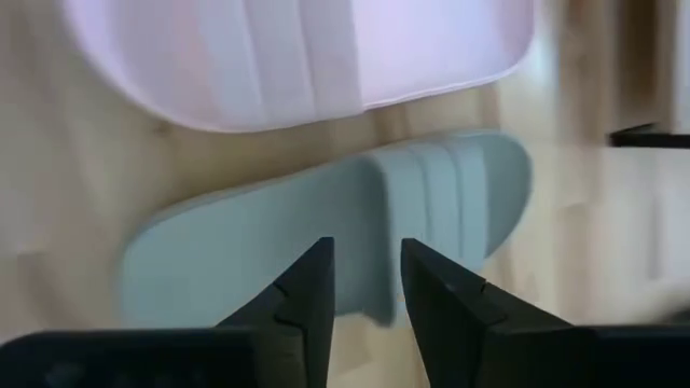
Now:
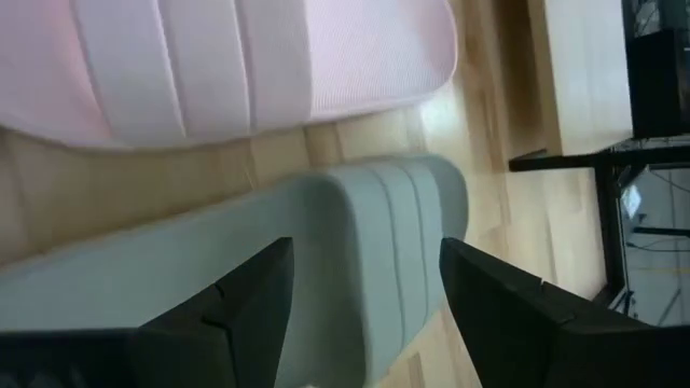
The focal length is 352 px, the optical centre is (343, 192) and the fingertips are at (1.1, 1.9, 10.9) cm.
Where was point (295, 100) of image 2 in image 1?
[350, 99]
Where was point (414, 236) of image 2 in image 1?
[451, 216]
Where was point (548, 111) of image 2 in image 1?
[662, 85]
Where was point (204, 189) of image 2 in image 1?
[291, 156]
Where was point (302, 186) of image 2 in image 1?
[354, 166]
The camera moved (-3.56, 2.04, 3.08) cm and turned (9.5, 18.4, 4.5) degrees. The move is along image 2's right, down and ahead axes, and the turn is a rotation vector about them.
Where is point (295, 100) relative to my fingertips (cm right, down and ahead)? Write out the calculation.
In image 1: (350, 99)
Lens distortion: small
With the camera's turn undone = (350, 99) rotated by (-9.5, -18.4, -4.5) degrees = (230, 161)
Shift in x = 230 - 295 = -65 px
Pixels from centre = 230 - 343 = -113 px
Depth = (focal length * move right - pixels from centre * move ahead) / shift = (352 * (-3.56) - (-113) * 3.08) / (-65) = (-1253.12 - (-348.04)) / (-65) = -905.08 / (-65) = 13.9 cm
Right of the camera = (x - centre x) * depth / focal length = (295 - 343) * 13.9 / 352 = -1.9 cm
Down from the camera = (y - centre y) * depth / focal length = (100 - 192) * 13.9 / 352 = -3.6 cm
Offset = (right, down, depth) - fingertips = (-1.9, -3.6, 13.9) - (1.1, 1.9, 10.9) = (-3.0, -5.5, 3.0) cm
Between the fingers? no
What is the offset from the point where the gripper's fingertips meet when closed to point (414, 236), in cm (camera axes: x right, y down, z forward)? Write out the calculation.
In image 1: (451, 216)
Lens distortion: small
With the camera's turn undone = (451, 216) rotated by (-9.5, -18.4, -4.5) degrees = (340, 270)
Shift in x = 340 - 414 = -74 px
Pixels from centre = 340 - 343 = -3 px
Depth = (focal length * move right - pixels from centre * move ahead) / shift = (352 * (-3.56) - (-3) * 3.08) / (-74) = (-1253.12 - (-9.24)) / (-74) = -1243.88 / (-74) = 16.8 cm
Right of the camera = (x - centre x) * depth / focal length = (414 - 343) * 16.8 / 352 = 3.4 cm
Down from the camera = (y - centre y) * depth / focal length = (236 - 192) * 16.8 / 352 = 2.1 cm
Offset = (right, down, depth) - fingertips = (3.4, 2.1, 16.8) - (1.1, 1.9, 10.9) = (2.3, 0.2, 5.9) cm
Between the fingers? no
